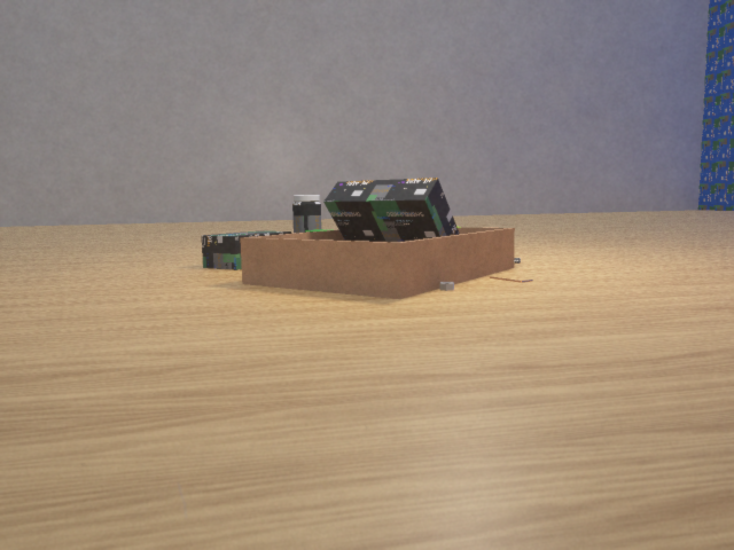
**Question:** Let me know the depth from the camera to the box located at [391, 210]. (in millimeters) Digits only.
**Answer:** 1002

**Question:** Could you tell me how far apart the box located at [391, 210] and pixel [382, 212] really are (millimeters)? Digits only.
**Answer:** 21

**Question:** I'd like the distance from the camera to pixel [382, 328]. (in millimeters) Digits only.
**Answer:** 612

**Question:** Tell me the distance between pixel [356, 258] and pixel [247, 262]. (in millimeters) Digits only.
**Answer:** 216

